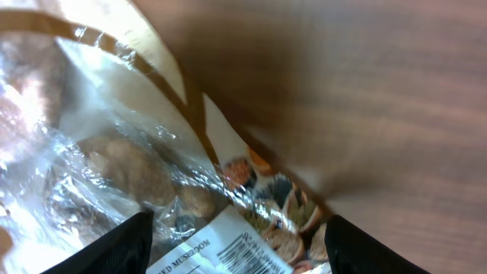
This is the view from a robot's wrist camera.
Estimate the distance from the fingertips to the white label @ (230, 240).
1.1 cm
